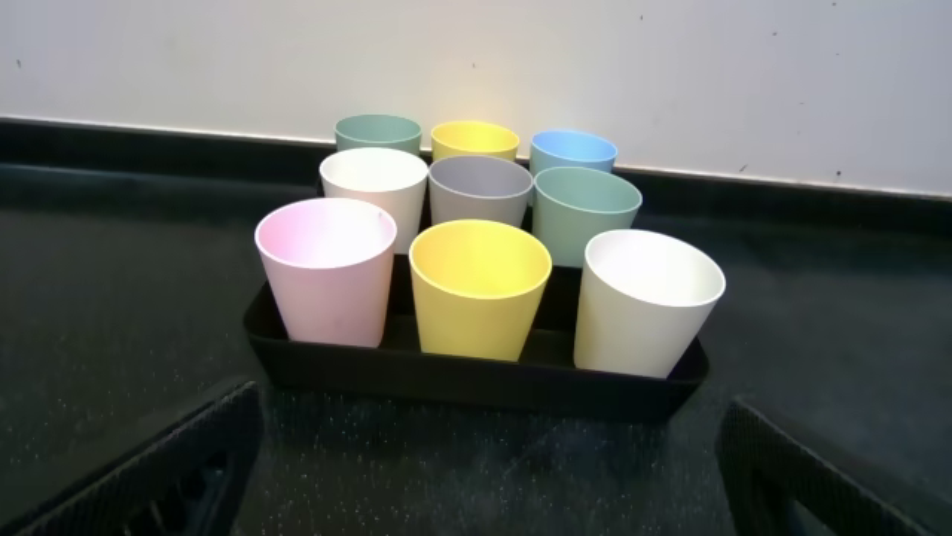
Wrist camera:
If you average the pixel positions of the white cup near [652, 282] and the pink cup near [325, 237], is the result to the right or left of the pink cup near [325, 237]? -> Right
In a selfie-style mirrored version of this photo, is the pink cup near [325, 237] on the left side? -> No
Shove the white cup near [652, 282] away from the yellow cup near [481, 262]: does it go right or left in this picture? -> Right
